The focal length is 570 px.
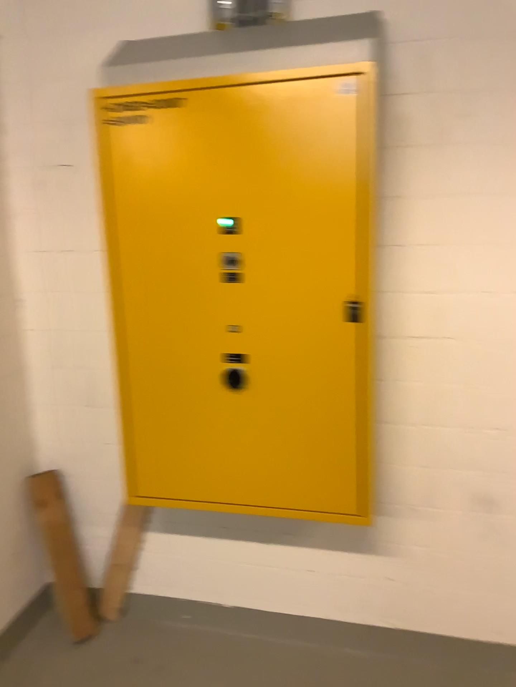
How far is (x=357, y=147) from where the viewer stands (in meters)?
1.70

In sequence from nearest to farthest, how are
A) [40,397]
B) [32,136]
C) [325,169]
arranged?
[325,169] → [32,136] → [40,397]

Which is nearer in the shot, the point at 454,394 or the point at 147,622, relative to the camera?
the point at 454,394

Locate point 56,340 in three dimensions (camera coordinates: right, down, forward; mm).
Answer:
(-759, 18, 2170)

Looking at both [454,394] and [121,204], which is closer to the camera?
[121,204]

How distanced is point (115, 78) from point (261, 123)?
0.47 meters

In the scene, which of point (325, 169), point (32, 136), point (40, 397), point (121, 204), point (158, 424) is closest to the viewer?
point (325, 169)

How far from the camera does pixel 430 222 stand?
1.81 m

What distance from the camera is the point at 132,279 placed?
1.72m

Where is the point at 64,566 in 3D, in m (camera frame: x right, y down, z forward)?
(-0.75, 0.90, 2.23)

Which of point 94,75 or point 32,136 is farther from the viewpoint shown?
point 32,136

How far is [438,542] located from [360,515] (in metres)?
0.29

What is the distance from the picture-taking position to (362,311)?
6.20ft

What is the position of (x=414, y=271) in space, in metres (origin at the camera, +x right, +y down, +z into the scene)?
(0.51, -0.21, 1.85)

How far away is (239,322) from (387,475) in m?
0.80

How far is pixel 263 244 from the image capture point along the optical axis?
1618 mm

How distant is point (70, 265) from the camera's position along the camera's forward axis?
208 cm

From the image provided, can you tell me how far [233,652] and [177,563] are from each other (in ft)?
1.26

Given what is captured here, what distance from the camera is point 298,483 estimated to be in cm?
174

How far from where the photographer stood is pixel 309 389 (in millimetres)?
1676

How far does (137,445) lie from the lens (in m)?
1.84

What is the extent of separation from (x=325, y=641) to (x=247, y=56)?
2028 millimetres

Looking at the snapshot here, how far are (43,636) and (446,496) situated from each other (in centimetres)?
164
